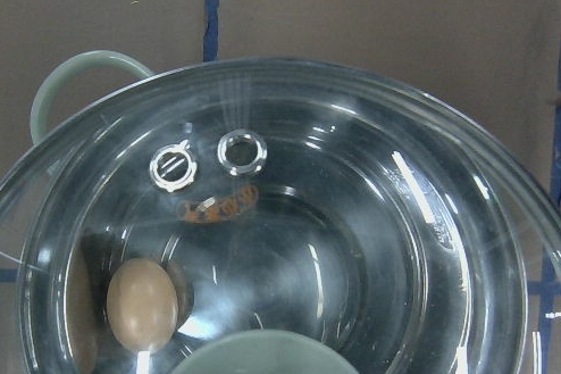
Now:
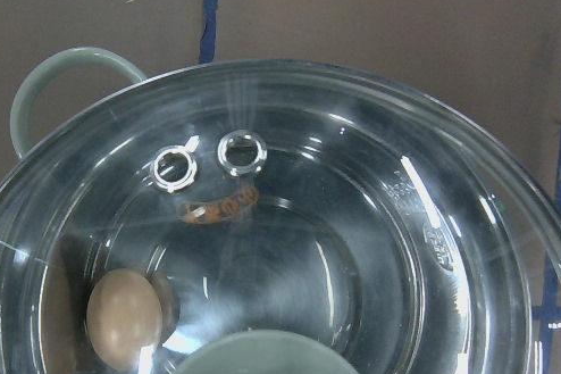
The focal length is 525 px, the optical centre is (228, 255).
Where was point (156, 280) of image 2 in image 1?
[170, 268]
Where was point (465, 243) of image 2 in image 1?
[463, 221]
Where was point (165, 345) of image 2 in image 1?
[181, 329]
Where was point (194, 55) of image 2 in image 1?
[198, 51]
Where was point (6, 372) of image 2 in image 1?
[35, 357]
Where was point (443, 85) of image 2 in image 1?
[439, 72]
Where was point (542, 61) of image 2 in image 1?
[534, 45]
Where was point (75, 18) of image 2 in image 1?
[83, 21]
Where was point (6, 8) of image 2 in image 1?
[16, 14]
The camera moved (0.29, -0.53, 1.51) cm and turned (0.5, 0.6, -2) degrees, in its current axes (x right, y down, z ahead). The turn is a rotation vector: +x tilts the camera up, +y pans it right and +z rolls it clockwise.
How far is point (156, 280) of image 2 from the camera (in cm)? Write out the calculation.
In image 1: (170, 268)
Lens distortion: small
With the camera's turn undone = (170, 268) rotated by (-0.5, -0.6, 2) degrees = (164, 270)
Parallax in y = 270 - 280 = -10 px
Pixels from centre = 270 - 255 = 15 px
Depth = (focal length * move down - pixels from centre * move ahead) / parallax = (525 * (-0.53) - 15 * 1.51) / (-10) = (-278.25 - 22.65) / (-10) = -300.9 / (-10) = 30.1 cm
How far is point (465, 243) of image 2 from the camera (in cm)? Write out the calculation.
In image 1: (463, 221)
Lens distortion: small
With the camera's turn undone = (463, 221) rotated by (-0.5, -0.6, 2) degrees = (457, 234)
Parallax in y = 234 - 243 = -9 px, too small to triangulate
Depth by eye: about 23.9 cm
